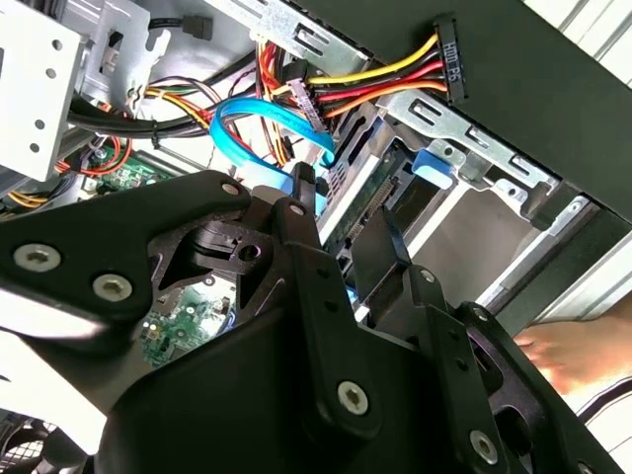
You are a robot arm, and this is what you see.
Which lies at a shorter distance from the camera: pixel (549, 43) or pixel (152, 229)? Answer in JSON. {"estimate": "pixel (152, 229)"}
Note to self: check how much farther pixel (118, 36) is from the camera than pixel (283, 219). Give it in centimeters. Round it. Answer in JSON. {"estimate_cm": 11}
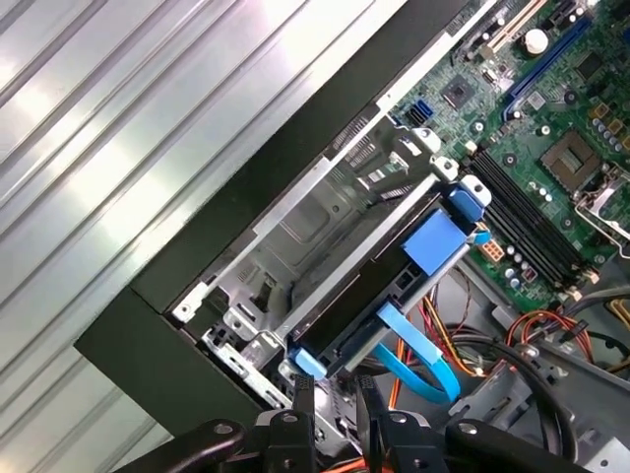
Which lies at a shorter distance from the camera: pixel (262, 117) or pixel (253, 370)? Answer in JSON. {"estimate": "pixel (253, 370)"}
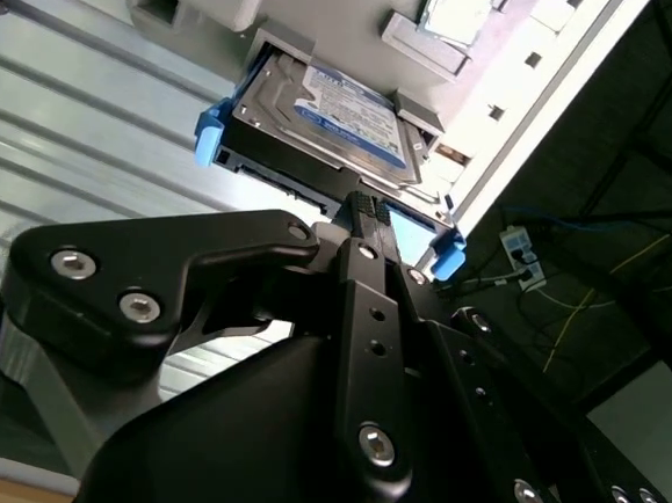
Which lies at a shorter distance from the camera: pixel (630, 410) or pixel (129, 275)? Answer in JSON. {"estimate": "pixel (129, 275)"}
